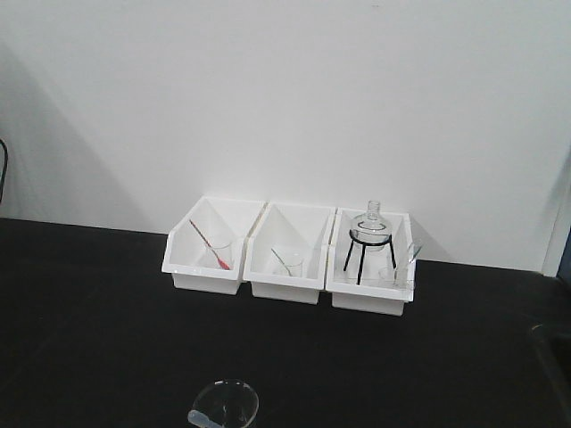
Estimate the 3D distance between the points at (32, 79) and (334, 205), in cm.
74.5
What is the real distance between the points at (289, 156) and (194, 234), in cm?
26.9
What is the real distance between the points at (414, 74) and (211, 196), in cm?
51.6
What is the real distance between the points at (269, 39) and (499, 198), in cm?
56.9
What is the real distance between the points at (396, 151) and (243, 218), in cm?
37.7
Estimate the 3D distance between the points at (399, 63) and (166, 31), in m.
0.476
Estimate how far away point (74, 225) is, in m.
1.149
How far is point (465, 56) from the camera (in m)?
0.817
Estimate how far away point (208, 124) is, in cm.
96.4
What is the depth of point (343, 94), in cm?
88.3
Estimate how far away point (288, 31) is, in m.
0.856
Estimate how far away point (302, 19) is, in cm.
84.6
